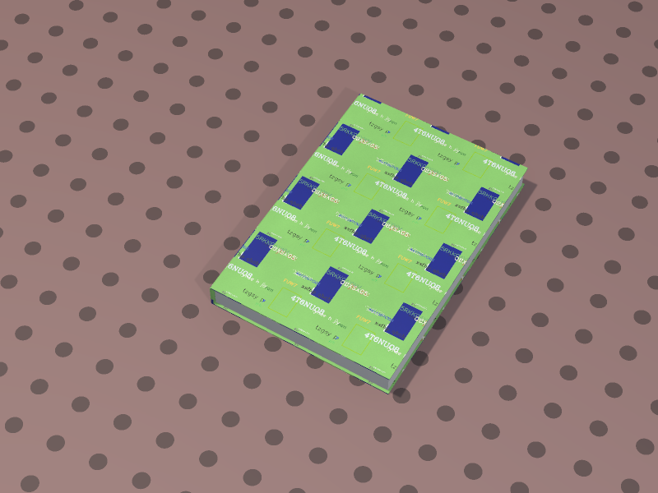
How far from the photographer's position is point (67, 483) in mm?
863

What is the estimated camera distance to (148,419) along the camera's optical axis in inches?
35.00

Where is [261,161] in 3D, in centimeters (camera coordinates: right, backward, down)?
(-4.8, -100.9, -6.1)

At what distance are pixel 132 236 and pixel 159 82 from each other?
0.141 m

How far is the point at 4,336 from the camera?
92.4cm

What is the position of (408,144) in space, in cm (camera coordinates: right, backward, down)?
(5.6, -99.4, -7.2)

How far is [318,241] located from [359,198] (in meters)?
0.045

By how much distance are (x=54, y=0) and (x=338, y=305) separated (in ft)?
1.202

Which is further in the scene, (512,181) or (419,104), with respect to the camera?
(419,104)

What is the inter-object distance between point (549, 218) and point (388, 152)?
0.120m

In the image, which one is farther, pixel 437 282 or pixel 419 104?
pixel 419 104

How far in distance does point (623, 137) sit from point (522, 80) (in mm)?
87

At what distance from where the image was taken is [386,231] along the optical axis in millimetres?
950

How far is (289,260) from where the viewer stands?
3.071ft

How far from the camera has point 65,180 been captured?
0.998 meters

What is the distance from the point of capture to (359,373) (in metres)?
0.905

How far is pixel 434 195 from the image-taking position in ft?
3.176

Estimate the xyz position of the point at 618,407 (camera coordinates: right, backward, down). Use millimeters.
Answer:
(183, -895, 102)

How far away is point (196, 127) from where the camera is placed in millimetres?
1027

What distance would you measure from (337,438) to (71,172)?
0.923 feet
